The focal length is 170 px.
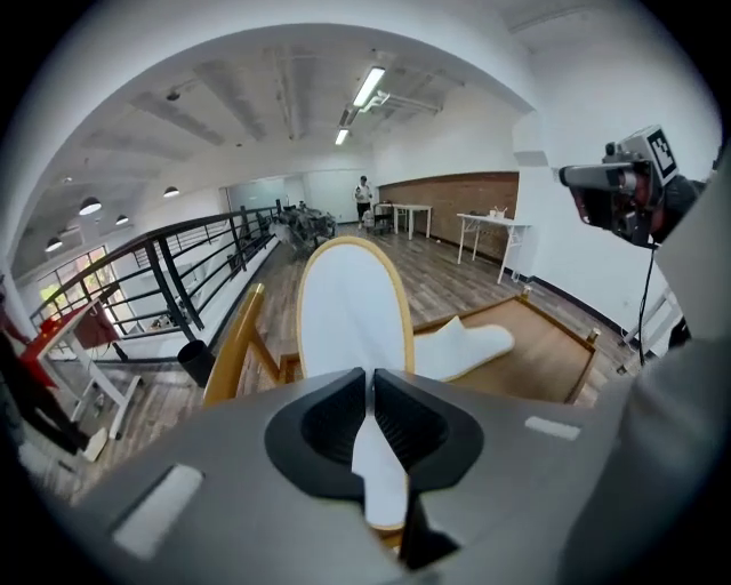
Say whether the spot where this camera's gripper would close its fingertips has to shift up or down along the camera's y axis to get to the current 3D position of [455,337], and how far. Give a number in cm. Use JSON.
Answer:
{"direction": "down", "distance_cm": 3.6}

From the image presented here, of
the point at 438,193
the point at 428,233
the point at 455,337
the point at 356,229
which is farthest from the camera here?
the point at 356,229

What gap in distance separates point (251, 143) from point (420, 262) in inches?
242.62

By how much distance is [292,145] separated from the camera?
4.246 m

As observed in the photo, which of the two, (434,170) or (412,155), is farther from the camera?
(412,155)

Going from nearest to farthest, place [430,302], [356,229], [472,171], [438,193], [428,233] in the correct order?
[430,302] < [472,171] < [438,193] < [428,233] < [356,229]

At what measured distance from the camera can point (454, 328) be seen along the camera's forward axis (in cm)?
28.8

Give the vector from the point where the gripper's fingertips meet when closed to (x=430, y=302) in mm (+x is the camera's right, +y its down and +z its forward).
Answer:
(589, 92, 1494)

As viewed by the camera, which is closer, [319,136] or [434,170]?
[434,170]

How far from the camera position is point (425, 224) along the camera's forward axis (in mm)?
3958

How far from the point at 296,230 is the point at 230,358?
4408mm

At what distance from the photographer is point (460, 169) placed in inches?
96.99

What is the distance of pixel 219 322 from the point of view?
128.4 cm

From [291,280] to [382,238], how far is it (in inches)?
99.73

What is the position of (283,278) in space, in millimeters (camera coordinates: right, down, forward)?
(-1185, -126, 2273)

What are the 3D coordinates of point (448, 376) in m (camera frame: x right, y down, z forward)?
(0.122, 0.136, 0.231)

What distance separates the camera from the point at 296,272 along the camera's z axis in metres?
2.429

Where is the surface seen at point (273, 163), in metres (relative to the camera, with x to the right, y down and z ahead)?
(-2.992, -3.904, 4.347)

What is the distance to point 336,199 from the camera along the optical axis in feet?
17.988

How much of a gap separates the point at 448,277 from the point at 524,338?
1901 mm

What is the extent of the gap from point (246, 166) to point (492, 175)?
647.5 cm

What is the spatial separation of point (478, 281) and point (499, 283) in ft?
0.962

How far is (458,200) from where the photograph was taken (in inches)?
111.51

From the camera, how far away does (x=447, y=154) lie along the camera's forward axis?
259.9cm

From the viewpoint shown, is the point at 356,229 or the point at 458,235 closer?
the point at 458,235

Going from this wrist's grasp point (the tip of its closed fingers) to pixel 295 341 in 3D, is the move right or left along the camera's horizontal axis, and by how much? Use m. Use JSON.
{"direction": "left", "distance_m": 0.560}

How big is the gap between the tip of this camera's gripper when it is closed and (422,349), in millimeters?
186
